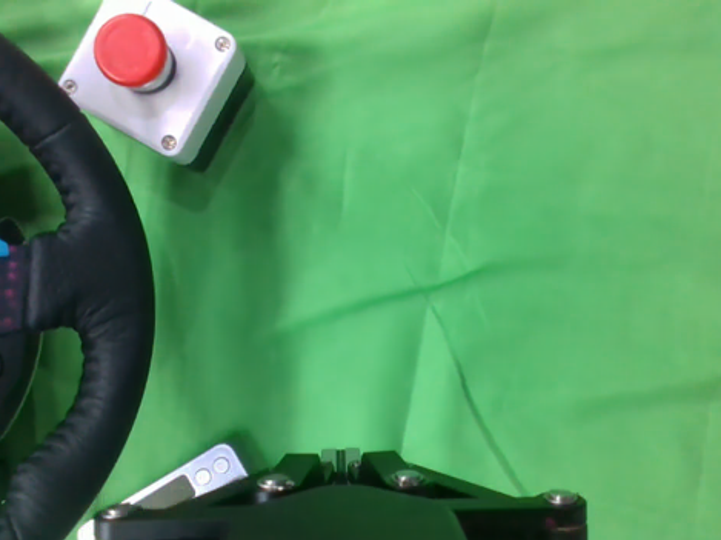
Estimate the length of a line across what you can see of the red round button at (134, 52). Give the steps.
Physical span ~ 3.4 cm
Opposite edges: (98, 69), (165, 39)
Span in pixels = sqrt((165 - 98)**2 + (69 - 39)**2) = 73 px
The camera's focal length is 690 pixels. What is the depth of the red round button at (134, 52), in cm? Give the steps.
Distance = focal length * physical span / span in pixels = 690 * 3.4 / 73 = 32.1 cm
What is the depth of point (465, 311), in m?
0.42
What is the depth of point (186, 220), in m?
0.42
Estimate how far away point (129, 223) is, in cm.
33.8
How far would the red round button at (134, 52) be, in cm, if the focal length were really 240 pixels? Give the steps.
Distance = focal length * physical span / span in pixels = 240 * 3.4 / 73 = 11.2 cm
